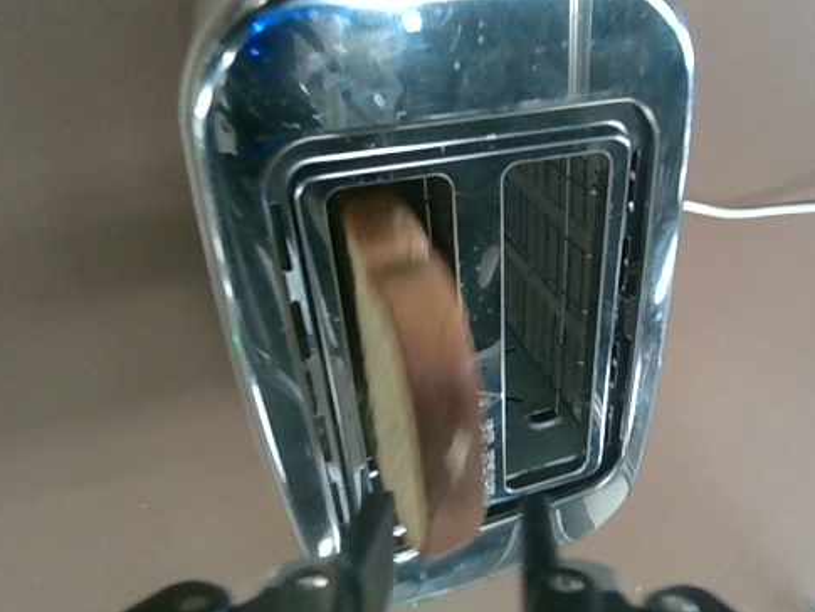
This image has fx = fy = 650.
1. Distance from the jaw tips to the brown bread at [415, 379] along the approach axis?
1.3 cm.
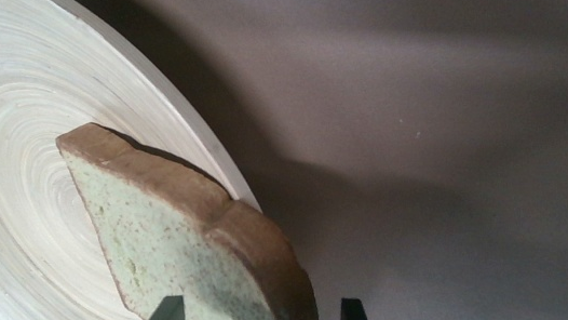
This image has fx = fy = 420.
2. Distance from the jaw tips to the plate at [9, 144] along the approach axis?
10.1 cm.
